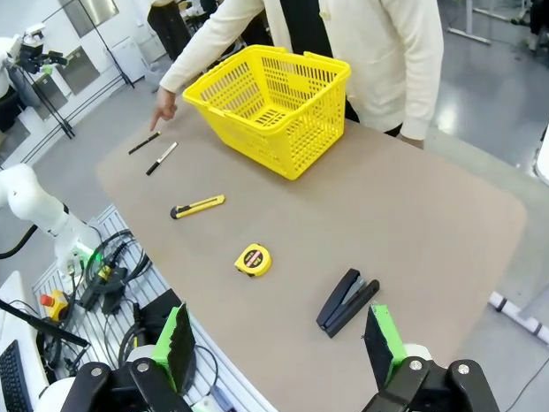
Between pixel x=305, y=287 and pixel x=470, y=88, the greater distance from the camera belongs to pixel x=470, y=88.
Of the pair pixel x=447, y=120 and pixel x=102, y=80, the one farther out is pixel x=102, y=80.
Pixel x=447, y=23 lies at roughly 2.75 m from the camera.
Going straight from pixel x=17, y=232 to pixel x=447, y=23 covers 5.24 m.
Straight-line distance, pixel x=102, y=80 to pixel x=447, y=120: 4.27 m.
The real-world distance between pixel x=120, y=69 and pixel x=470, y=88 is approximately 4.13 m.
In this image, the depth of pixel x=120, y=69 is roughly 3.78 m.
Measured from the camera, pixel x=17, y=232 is 2.71 m away.
